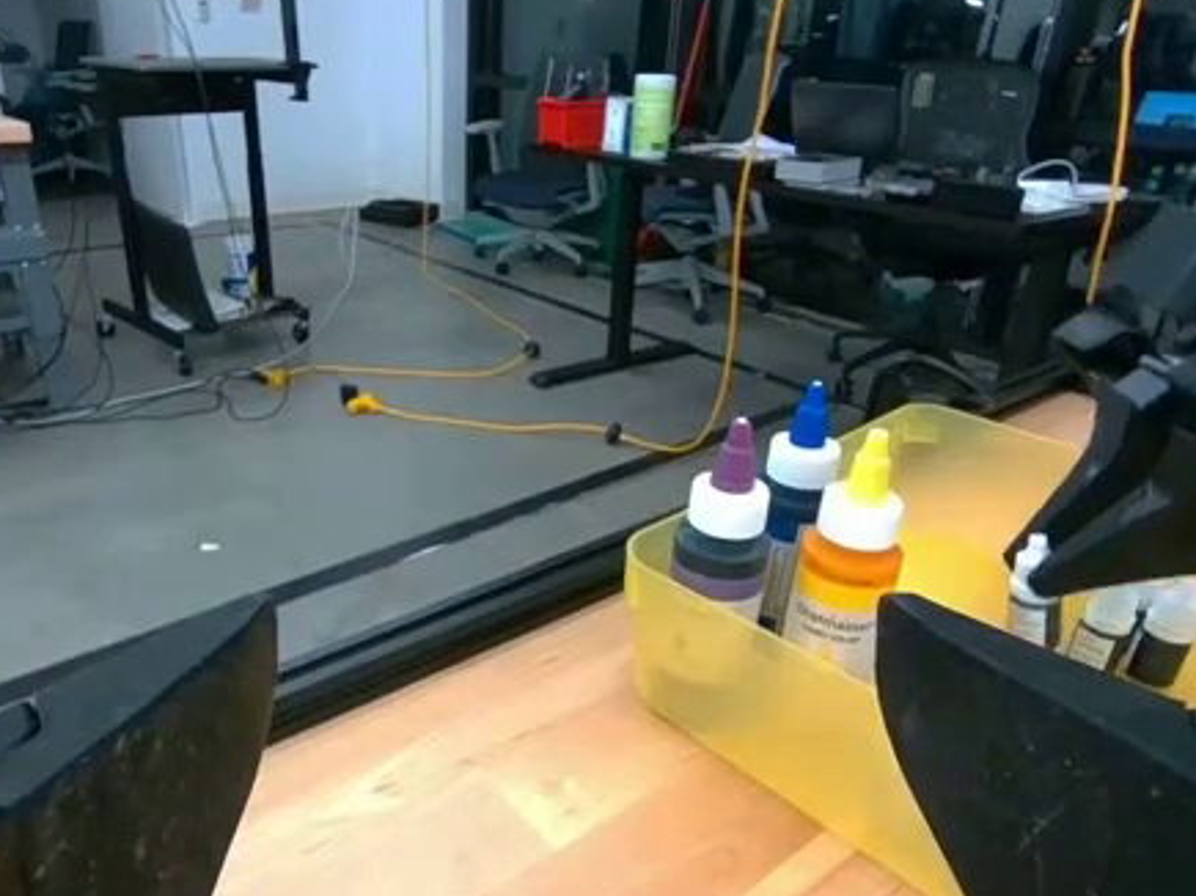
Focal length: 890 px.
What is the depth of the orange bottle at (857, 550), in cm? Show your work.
Physical size: about 3.2 cm
Edges: (803, 537), (899, 561)
Size in pixels = sqrt((899 - 803)^2 + (561 - 537)^2) = 99 px
Depth = focal length * physical size / size in pixels = 890 * 3.2 / 99 = 28.8 cm
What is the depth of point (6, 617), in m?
1.809
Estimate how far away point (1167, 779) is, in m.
0.064
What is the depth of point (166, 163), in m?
3.361
